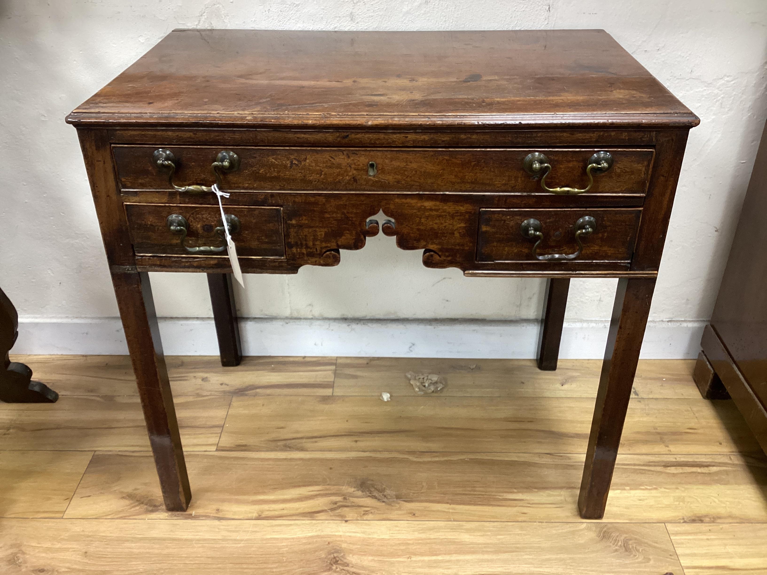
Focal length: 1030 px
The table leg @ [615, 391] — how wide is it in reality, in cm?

4.3cm, roughly.

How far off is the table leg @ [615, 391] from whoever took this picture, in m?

About 1.449m from the camera.

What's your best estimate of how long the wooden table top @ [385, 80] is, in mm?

It measures roughly 784mm.

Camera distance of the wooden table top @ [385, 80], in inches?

Roughly 53.7in from the viewpoint.

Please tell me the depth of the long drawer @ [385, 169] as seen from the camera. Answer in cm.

Its depth is about 129.1cm.

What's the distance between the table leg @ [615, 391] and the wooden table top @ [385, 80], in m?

approx 0.538m

